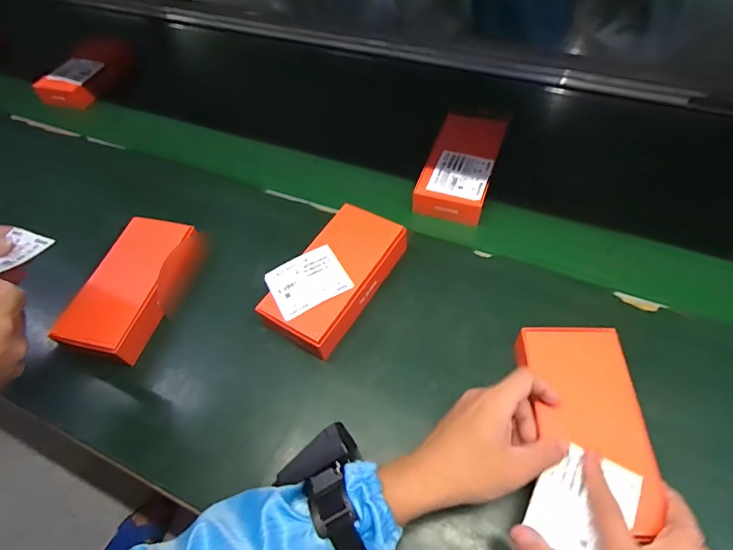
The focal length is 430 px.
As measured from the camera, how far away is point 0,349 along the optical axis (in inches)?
13.27

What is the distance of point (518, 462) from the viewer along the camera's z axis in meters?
0.340

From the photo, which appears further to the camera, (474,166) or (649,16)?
(649,16)

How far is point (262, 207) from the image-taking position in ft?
2.277

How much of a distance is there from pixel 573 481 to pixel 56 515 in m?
1.342

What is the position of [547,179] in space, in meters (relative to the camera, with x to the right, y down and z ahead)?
(0.335, -0.177, 0.801)

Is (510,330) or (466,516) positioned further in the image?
(510,330)

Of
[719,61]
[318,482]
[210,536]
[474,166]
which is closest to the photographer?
[210,536]

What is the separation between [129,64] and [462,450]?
4.264 feet

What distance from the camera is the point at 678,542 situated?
32.0 centimetres

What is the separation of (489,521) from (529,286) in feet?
0.839

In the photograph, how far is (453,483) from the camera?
0.335 metres

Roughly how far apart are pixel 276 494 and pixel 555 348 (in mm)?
293

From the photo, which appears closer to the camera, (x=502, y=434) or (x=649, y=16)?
(x=502, y=434)

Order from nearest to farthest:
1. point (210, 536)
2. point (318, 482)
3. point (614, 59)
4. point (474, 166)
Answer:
point (210, 536) < point (318, 482) < point (474, 166) < point (614, 59)

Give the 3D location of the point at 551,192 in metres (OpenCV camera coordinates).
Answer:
(0.342, -0.152, 0.802)

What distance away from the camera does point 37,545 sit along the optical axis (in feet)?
3.725

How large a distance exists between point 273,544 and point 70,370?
1.424 feet

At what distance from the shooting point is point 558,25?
1900mm

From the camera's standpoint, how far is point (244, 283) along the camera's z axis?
68.9cm

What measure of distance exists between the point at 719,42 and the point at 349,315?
2265 mm

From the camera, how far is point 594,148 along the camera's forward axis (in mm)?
752

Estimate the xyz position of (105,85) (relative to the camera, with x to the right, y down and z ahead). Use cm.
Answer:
(-67.8, -49.3, 112.3)
